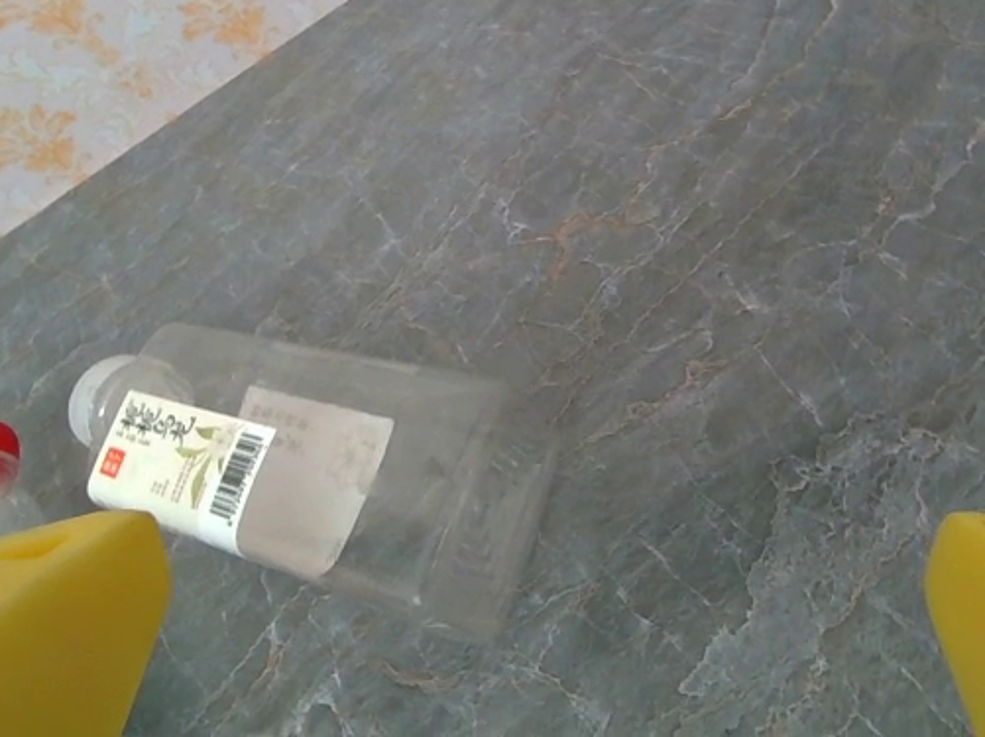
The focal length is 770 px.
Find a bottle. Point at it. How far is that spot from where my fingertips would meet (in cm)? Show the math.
Where the fingertips would meet: at (547, 547), depth ≈ 9.3 cm
Bottle: at (376, 480), depth ≈ 21.1 cm
Ahead = object depth - fingertip depth = 21.1 - 9.3 = 11.8 cm
Right of the fingertips ≈ -4.7 cm
Down from the fingertips ≈ 2.6 cm
Total distance = √(ahead² + right² + down²) = √(11.8² + (-4.7)² + 2.6²) = 13.0 cm
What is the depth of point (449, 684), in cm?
22.3
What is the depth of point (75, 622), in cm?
7.7
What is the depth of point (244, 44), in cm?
47.0
